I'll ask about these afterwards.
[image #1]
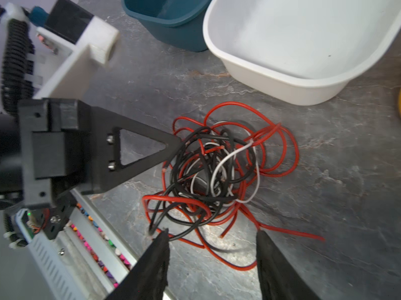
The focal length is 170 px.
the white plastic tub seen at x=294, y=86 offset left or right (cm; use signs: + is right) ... 7
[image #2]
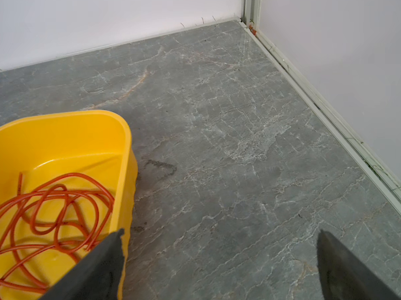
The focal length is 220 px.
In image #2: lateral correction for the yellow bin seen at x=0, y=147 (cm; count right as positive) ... -23
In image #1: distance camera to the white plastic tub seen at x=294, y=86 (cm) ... 14
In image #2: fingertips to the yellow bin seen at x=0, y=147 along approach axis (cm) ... 14
